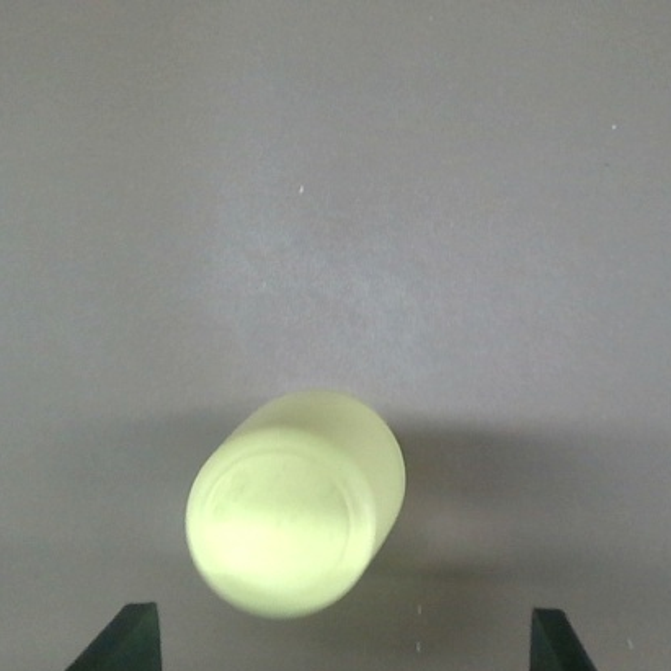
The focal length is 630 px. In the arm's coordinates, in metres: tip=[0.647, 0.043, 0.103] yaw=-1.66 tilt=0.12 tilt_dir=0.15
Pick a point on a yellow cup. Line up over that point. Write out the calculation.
Yellow cup: pixel (296, 502)
Spot straight below the gripper: (358, 595)
Offset right in the picture: about -0.017 m
Offset up in the picture: about 0.029 m
Picture right, in the arm's axes = (cos(yaw), sin(yaw)) = (cos(-1.66), sin(-1.66)) = (-0.089, -0.996)
Picture up, in the arm's axes = (-sin(yaw), cos(yaw)) = (0.996, -0.089)
Move = offset right * picture right + offset up * picture up = -0.017 * (-0.089, -0.996) + 0.029 * (0.996, -0.089) = (0.030, 0.014) m
Goal = tip + move = (0.647, 0.043) + (0.030, 0.014) = (0.677, 0.057) m
Distance to move = sqrt(0.030^2 + 0.014^2) = 0.033 m
Lined up before moving (within 0.02 m)? 0.033 >= 0.02, so no
